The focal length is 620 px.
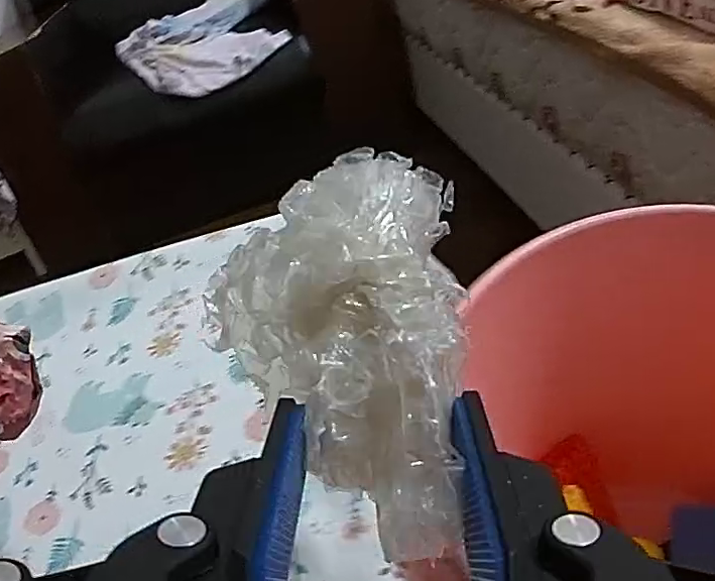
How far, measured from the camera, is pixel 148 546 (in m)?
0.08

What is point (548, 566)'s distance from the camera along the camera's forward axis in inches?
3.00

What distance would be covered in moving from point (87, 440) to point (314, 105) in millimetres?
1050

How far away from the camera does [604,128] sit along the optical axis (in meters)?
0.65

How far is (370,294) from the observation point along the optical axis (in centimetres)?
12.8

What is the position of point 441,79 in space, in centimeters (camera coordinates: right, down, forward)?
(15.9, -40.3, 113.3)

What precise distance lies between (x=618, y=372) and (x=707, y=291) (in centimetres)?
7.1

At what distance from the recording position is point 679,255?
0.28 m

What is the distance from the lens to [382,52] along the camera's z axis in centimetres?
123.8

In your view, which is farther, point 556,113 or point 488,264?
point 488,264

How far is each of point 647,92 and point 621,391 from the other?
35.6cm

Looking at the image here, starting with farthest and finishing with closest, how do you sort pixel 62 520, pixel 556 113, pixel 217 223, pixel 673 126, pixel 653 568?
pixel 217 223 → pixel 556 113 → pixel 673 126 → pixel 62 520 → pixel 653 568

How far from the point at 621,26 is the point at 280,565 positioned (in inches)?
24.66

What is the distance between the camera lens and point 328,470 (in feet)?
0.40

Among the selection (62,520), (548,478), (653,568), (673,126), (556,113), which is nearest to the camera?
(653,568)

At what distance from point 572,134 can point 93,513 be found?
2.206 feet

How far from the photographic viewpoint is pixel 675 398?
1.077 feet

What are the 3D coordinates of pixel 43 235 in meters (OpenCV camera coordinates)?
(-0.706, -0.115, 1.269)

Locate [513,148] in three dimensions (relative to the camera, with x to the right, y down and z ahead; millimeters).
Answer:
(245, -222, 938)

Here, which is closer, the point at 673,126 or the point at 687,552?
the point at 687,552

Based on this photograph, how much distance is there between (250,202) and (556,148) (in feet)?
2.46

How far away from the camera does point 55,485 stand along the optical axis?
288 mm

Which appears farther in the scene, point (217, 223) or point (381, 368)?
point (217, 223)
